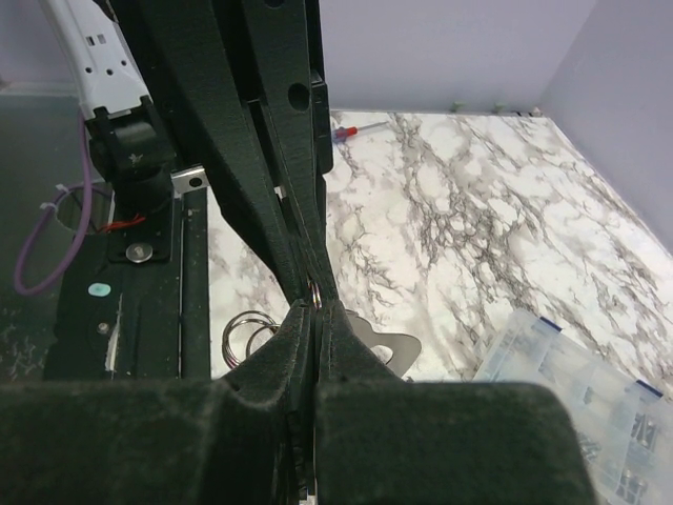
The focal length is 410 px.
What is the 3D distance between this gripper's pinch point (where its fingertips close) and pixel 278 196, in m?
0.04

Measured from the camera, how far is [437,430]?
0.03m

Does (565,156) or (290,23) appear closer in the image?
(290,23)

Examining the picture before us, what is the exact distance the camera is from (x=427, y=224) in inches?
23.83

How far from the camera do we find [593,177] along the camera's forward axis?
2.473ft

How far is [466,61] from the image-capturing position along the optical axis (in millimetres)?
797

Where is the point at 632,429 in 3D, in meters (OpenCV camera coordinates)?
(0.309, 0.184, 0.429)

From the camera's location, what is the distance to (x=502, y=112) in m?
0.91

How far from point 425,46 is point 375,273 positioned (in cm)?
47.9

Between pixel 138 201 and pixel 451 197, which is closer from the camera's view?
pixel 138 201

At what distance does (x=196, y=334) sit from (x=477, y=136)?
615 millimetres

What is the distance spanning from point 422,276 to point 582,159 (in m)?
0.48

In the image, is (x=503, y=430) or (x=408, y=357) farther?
(x=408, y=357)

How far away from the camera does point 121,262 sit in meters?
0.48

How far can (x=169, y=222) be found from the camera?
0.53 m

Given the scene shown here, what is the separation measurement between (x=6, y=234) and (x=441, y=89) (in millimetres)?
764

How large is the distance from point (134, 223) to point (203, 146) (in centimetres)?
41.8

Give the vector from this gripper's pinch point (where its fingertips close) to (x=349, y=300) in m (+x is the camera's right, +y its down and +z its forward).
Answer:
(0.018, 0.035, 0.353)

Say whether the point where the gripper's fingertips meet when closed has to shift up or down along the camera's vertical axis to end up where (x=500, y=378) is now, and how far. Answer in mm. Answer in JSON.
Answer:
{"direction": "down", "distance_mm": 113}

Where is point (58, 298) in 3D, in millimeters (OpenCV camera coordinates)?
(-305, 46, 442)

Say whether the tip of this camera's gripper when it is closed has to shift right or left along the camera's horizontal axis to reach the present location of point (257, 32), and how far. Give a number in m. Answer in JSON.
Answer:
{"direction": "left", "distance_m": 0.021}

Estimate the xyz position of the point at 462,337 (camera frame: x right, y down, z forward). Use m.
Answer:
(0.147, 0.098, 0.494)

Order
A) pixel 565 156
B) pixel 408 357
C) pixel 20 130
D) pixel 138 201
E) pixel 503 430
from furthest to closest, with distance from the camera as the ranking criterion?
pixel 565 156
pixel 20 130
pixel 138 201
pixel 408 357
pixel 503 430

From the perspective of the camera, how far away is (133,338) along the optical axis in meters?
0.43

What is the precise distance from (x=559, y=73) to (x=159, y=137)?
81.0 centimetres

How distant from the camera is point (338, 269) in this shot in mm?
528

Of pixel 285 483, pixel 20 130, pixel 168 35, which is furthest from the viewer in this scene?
pixel 20 130
